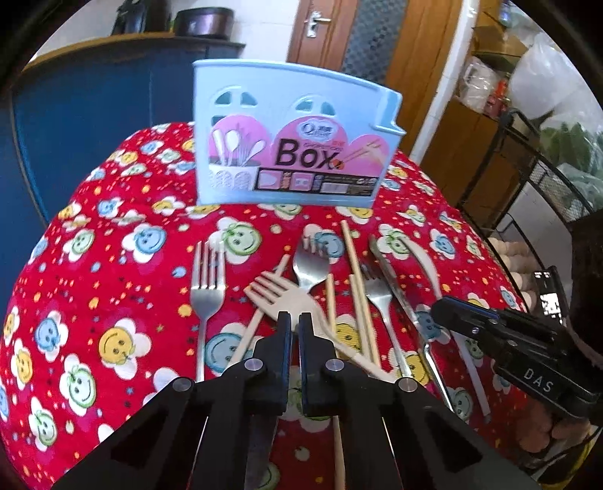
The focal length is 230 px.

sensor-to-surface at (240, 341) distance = 0.13 meters
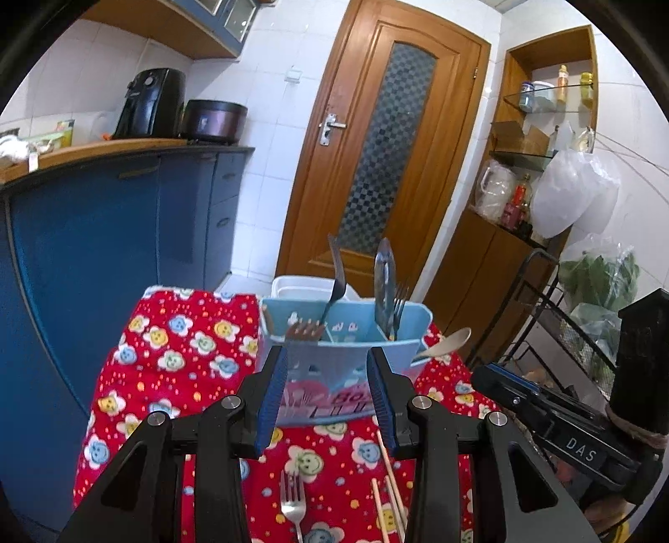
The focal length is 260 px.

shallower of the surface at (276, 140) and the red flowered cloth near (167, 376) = The red flowered cloth near (167, 376)
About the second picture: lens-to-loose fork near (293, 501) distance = 0.18 meters
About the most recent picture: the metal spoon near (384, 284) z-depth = 0.27 meters
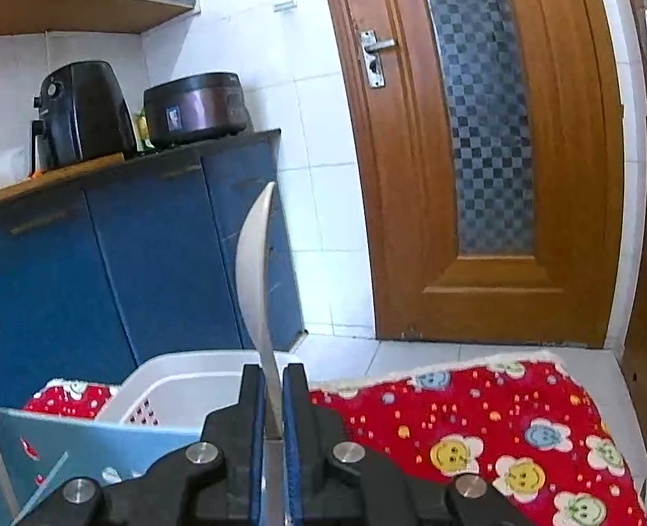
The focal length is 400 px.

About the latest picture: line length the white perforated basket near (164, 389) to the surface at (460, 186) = 1.08 meters
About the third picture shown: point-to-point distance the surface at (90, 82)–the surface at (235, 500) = 1.04 meters
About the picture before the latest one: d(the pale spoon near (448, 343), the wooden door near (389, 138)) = 1.25 meters
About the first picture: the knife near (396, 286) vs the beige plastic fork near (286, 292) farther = The knife
